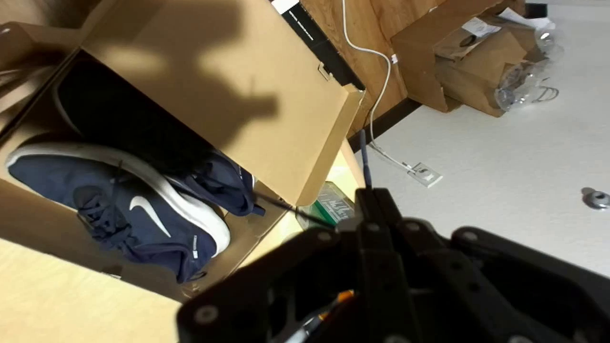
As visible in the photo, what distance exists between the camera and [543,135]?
48.51 inches

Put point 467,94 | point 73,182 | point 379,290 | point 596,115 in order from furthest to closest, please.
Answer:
point 467,94, point 596,115, point 73,182, point 379,290

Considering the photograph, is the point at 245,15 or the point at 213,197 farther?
the point at 213,197

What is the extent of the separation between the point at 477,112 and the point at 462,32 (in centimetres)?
34.5

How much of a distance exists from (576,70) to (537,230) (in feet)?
2.373

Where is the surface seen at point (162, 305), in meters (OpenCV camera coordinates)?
(-0.275, 0.252, 0.664)

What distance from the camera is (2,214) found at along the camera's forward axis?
422mm

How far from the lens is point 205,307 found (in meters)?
0.087

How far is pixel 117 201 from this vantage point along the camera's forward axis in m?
0.440

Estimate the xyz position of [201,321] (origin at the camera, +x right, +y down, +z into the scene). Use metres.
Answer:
(-0.025, 0.035, 0.083)

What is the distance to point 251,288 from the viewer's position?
0.094 metres

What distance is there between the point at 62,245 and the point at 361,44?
4.623ft

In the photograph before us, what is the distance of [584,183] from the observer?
1043 millimetres

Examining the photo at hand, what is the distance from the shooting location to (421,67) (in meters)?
1.531

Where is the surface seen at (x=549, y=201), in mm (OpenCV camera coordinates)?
(737, 89, 1066)

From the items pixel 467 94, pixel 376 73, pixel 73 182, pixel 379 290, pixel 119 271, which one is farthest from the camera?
pixel 376 73

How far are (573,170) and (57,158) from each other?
131.1cm

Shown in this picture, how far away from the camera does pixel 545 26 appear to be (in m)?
1.223

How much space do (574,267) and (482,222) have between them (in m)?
1.147

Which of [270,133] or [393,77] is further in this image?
[393,77]

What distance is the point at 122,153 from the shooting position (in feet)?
1.354

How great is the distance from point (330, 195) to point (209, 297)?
0.541 meters
